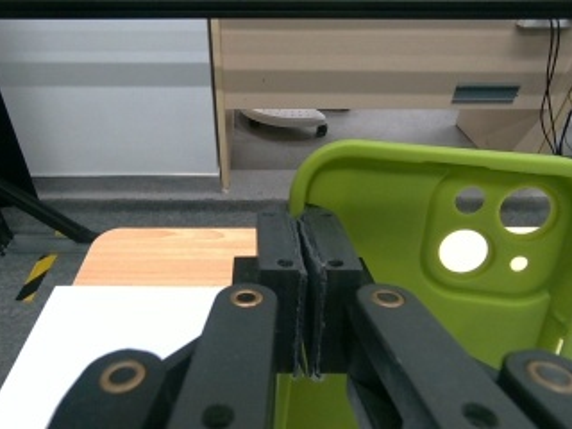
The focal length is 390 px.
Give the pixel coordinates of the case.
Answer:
(447, 260)

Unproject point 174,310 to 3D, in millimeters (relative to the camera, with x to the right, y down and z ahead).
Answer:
(-87, 74, 293)

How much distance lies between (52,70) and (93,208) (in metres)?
0.491

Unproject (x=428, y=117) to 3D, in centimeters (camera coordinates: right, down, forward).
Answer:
(74.4, -51.5, 210.8)

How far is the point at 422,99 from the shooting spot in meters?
1.380

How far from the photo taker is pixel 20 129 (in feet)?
4.193

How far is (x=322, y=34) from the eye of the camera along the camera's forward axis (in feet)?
3.966

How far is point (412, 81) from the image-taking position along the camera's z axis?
133.3 centimetres

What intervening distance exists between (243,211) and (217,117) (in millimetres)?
351

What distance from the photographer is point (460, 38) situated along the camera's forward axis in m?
1.245

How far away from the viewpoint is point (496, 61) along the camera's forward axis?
130.3cm

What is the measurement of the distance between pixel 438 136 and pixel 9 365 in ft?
6.315

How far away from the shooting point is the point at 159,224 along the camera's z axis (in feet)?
4.415

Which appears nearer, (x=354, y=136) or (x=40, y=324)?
(x=40, y=324)

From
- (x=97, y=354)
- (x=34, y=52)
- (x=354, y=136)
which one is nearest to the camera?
(x=97, y=354)

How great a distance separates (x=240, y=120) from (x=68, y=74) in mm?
927

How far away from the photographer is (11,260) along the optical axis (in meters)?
1.179

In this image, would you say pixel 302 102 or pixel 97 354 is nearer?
pixel 97 354
